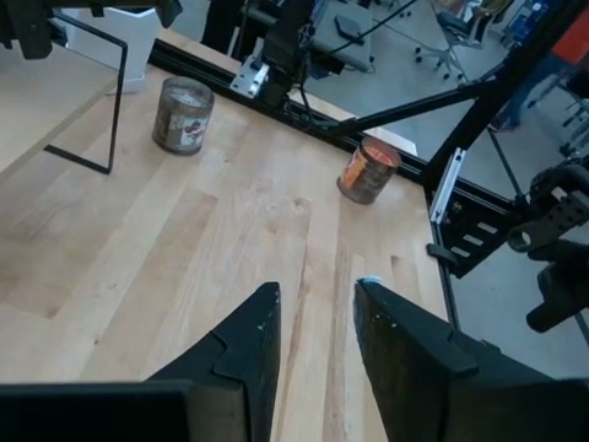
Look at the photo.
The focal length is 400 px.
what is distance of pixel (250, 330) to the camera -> 74 mm
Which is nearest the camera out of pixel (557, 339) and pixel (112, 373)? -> pixel (112, 373)
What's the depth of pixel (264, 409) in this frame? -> 77 mm
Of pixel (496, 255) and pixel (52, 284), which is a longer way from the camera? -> pixel (496, 255)
